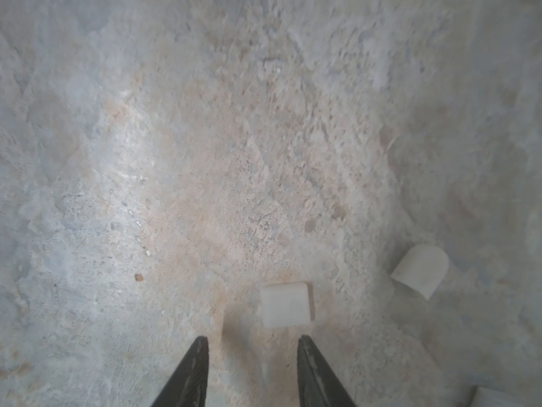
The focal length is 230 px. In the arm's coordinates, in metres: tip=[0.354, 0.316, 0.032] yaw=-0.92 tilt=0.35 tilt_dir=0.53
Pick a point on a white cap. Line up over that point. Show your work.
White cap: at (285, 303)
Where the gripper would land: (251, 324)
Offset right in the image ≈ 0.015 m
Offset up in the image ≈ 0.011 m
Image right, in the arm's axes = (cos(yaw), sin(yaw)) = (cos(-0.92), sin(-0.92)) = (0.606, -0.796)
Image up, in the arm's axes = (-sin(yaw), cos(yaw)) = (0.796, 0.606)
Move = offset right · image right + offset up · image up = 0.015 · (0.606, -0.796) + 0.011 · (0.796, 0.606) = (0.018, -0.005) m
New position = tip + move = (0.354, 0.316) + (0.018, -0.005) = (0.372, 0.311) m
Length of the move = √(0.018² + (-0.005)²) = 0.019 m
Already lined up (within 0.02 m)? 0.019 < 0.02, so yes
